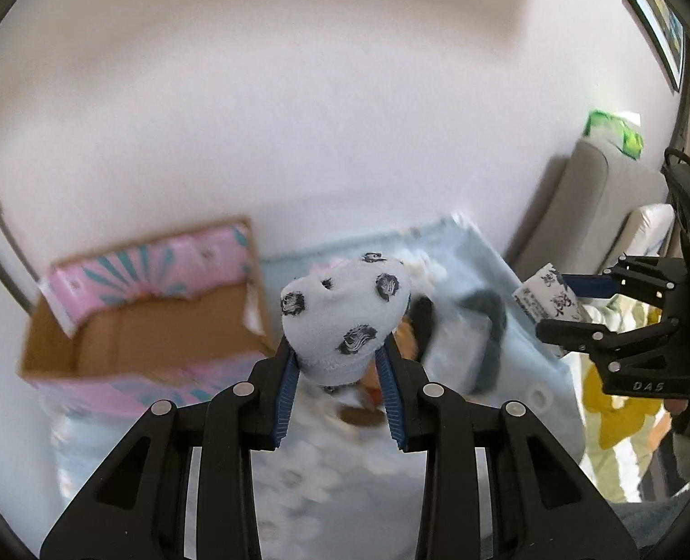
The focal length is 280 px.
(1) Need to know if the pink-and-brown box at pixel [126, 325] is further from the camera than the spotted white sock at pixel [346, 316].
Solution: Yep
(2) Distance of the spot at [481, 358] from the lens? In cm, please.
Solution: 26.3 cm
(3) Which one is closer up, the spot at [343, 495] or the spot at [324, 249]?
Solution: The spot at [343, 495]
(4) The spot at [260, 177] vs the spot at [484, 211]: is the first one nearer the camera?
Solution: Yep
